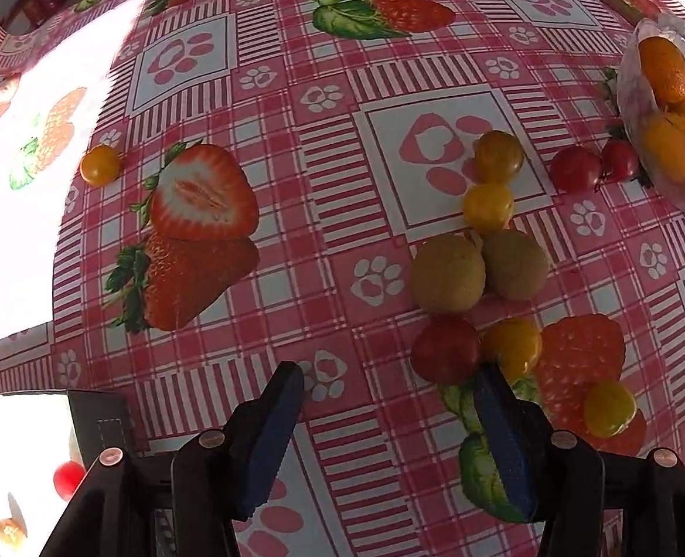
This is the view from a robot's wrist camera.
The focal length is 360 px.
<question>Measure how far the spot at <504, 224> and the spot at <218, 250> are from each other. Report lengths in cm. No need to be exact. Just the number.</question>
<answer>11</answer>
<question>Measure how far the red fruit near <446, 350> and the spot at <449, 173> are from each other. Report lengths in cm. No need to be exact. Just the number.</question>
<answer>8</answer>
<question>Measure how far the spot at <262, 509> and the spot at <452, 223> are from each other. Report lengths in cm. No need to be exact. Just the number.</question>
<answer>13</answer>
<question>Measure how far the spot at <524, 356> and the spot at <668, 70> are from each other. Report lengths in cm. No need to be exact. Just the number.</question>
<answer>16</answer>
<question>What's the depth to the red fruit near <446, 350> in cm? No need to be exact. Just the number.</question>
<answer>11</answer>
<question>nearer the camera? the spot at <449, 173> or the spot at <504, 224></question>
<answer>spot at <504, 224></answer>
